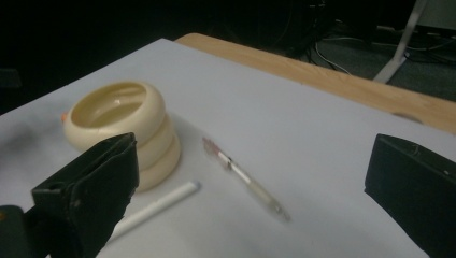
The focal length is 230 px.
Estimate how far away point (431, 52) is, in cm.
153.6
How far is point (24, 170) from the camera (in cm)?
32.2
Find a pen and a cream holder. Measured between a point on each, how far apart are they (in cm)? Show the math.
Pen: pixel (268, 200), depth ~ 23.6 cm
Cream holder: pixel (120, 110), depth ~ 29.1 cm
Offset across the image ~ 19.9 cm
Depth offset = 29.1 - 23.6 = 5.5 cm
Total distance = sqrt(offset across the image**2 + depth offset**2) = sqrt(19.9**2 + 5.5**2) = 20.6 cm
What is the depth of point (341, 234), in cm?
21.3
